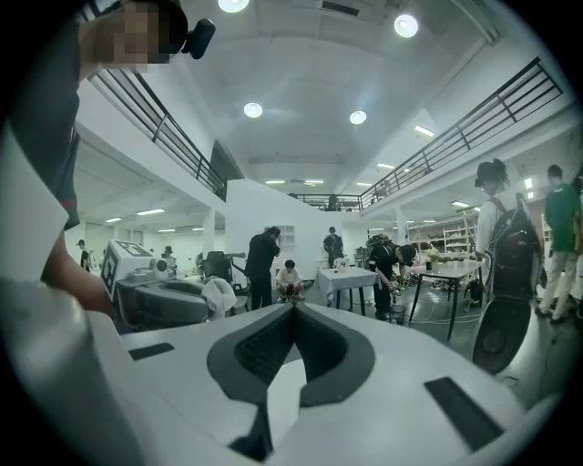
Q1. Range to the spot at pixel (251,194) in m?
A1. 4.81 meters

Q2. Please verify whether the lens is less than 1.4 meters from the spot at pixel (256,107). Write 1 for yes and 0 for no.
A2. 0

Q3. Is the distance from the camera to the spot at pixel (218,229) greater than the distance to the spot at pixel (229,220)? Write 1 for yes and 0 for no.
A3. 1

Q4. Estimate the distance between the camera and the spot at pixel (351,214). Measure in m.
A4. 6.70 meters

Q5. From where this photo was taken, how far away is the spot at pixel (280,157) in m?
A5. 6.57 meters

Q6. Depth estimate for the spot at pixel (322,206), please. Measure in m.
A6. 7.17 meters

